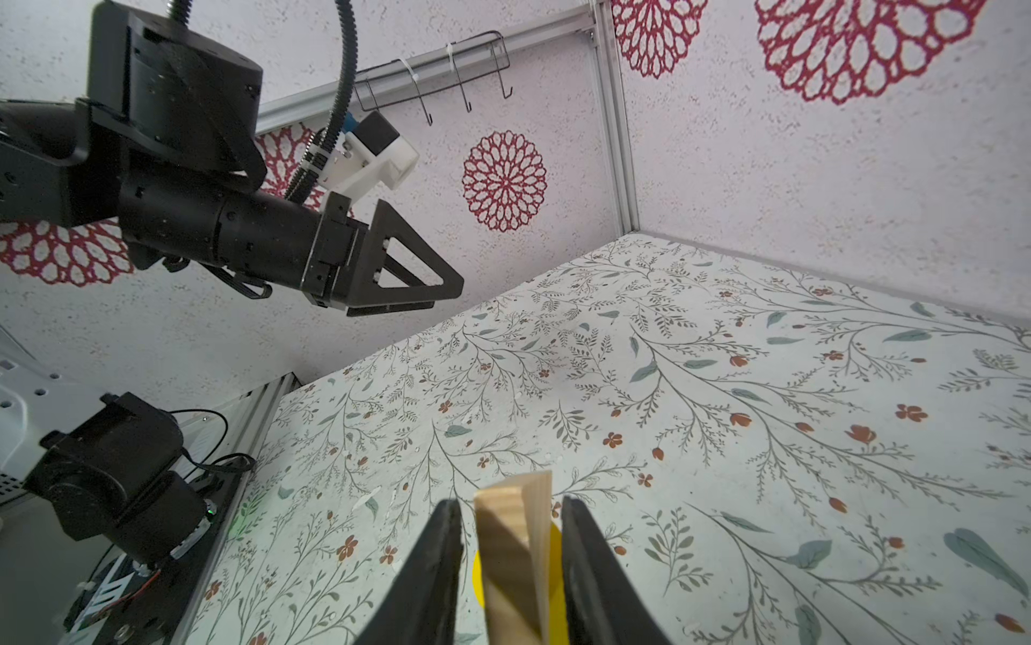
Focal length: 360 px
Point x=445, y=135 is 26.7 centimetres above the work surface.
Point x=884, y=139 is 12.9 centimetres above the work surface.
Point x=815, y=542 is 0.0 centimetres above the work surface.
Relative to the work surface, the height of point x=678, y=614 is 0.0 centimetres.
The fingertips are 17.4 centimetres off the work surface.
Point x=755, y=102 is 18.1 centimetres above the work surface.
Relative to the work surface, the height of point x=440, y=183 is 20.0 centimetres.
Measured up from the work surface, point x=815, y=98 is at 17.4 centimetres.
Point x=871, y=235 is 3.2 centimetres above the work surface.
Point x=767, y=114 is 16.5 centimetres above the work surface.
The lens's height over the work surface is 25.8 centimetres.
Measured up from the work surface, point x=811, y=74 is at 19.8 centimetres.
